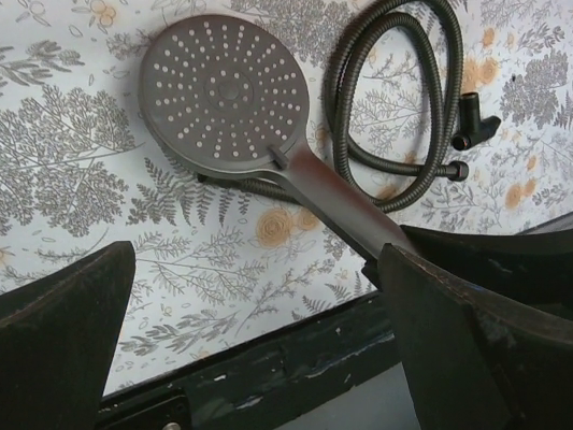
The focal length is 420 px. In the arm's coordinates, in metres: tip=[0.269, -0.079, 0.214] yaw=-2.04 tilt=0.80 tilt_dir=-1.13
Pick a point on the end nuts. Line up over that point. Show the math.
End nuts: at (459, 169)
Where the gripper would land: (118, 164)
Gap right in the picture: about 0.360 m
Gap up in the picture: about -0.035 m
Picture right, in the arm's axes = (cos(yaw), sin(yaw)) = (cos(-2.04), sin(-2.04)) = (-0.452, -0.892)
Picture up, in the arm's axes = (-sin(yaw), cos(yaw)) = (0.892, -0.452)
Move = gap right * picture right + gap up * picture up = 0.360 * (-0.452, -0.892) + (-0.035) * (0.892, -0.452) = (-0.194, -0.305) m
Goal = tip + move = (0.269, -0.079) + (-0.194, -0.305) = (0.075, -0.384) m
Length of the move = sqrt((-0.194)^2 + (-0.305)^2) = 0.361 m
Lined up to begin with (within 0.02 m)? 0.361 >= 0.02, so no
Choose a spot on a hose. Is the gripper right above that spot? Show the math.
Hose: at (442, 69)
Where the gripper would land: (118, 164)
Gap right in the picture: about 0.350 m
Gap up in the picture: about 0.073 m
Picture right, in the arm's axes = (cos(yaw), sin(yaw)) = (cos(-2.04), sin(-2.04)) = (-0.452, -0.892)
Picture up, in the arm's axes = (-sin(yaw), cos(yaw)) = (0.892, -0.452)
Move = gap right * picture right + gap up * picture up = 0.350 * (-0.452, -0.892) + 0.073 * (0.892, -0.452) = (-0.093, -0.345) m
Goal = tip + move = (0.269, -0.079) + (-0.093, -0.345) = (0.176, -0.424) m
Length of the move = sqrt((-0.093)^2 + (-0.345)^2) = 0.357 m
Lined up (within 0.02 m)? 0.357 >= 0.02, so no
